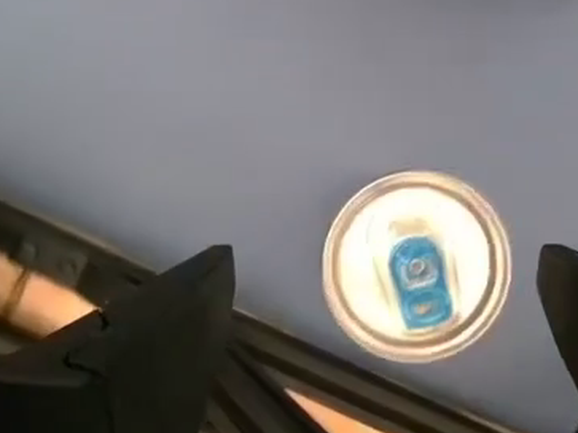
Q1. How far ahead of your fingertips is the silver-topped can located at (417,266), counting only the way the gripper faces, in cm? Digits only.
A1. 14.8

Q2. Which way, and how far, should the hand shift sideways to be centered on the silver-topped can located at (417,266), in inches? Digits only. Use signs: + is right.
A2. 1.2

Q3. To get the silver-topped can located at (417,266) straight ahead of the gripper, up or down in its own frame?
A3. down

